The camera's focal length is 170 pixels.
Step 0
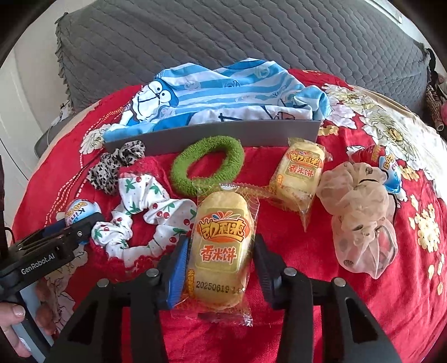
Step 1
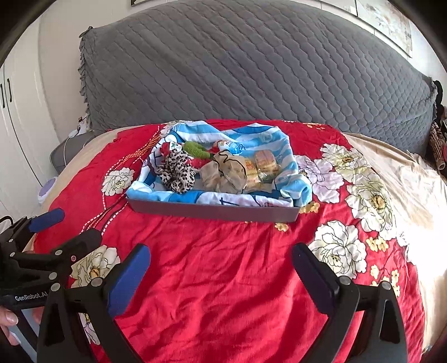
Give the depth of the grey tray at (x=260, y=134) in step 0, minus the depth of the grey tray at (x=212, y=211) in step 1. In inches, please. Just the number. -3.1
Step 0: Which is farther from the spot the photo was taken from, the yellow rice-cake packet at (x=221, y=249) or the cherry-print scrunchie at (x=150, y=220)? cherry-print scrunchie
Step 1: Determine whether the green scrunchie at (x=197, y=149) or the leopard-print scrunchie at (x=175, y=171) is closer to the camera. leopard-print scrunchie
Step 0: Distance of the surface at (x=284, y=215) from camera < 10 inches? yes
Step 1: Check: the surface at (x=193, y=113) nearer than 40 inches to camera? yes
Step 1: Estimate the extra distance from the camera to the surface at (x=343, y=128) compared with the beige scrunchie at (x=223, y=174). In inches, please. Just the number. 11.3
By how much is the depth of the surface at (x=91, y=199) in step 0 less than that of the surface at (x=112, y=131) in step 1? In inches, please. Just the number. 16.3
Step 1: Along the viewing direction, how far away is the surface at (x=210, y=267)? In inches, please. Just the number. 8.5
